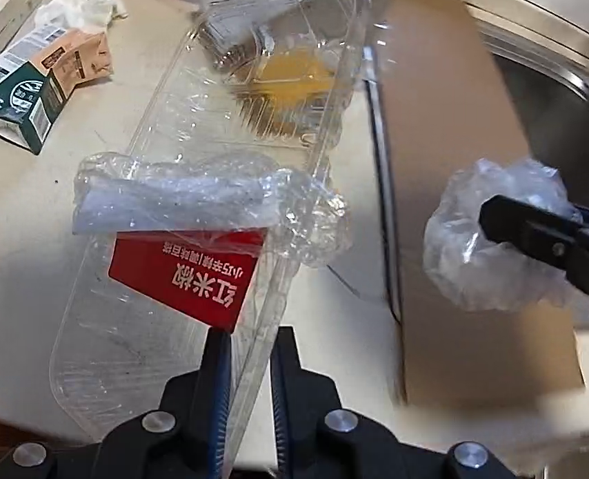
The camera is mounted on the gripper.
Q: I'd like the distance from the camera to the spot at column 36, row 88.
A: 24.8 cm
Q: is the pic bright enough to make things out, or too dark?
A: bright enough
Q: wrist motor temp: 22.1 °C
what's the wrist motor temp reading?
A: 22.1 °C
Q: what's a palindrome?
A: It's a word or phrase that reads the same forwards and backwards.
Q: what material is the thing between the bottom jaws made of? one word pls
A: plastic
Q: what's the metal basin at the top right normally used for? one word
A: washing
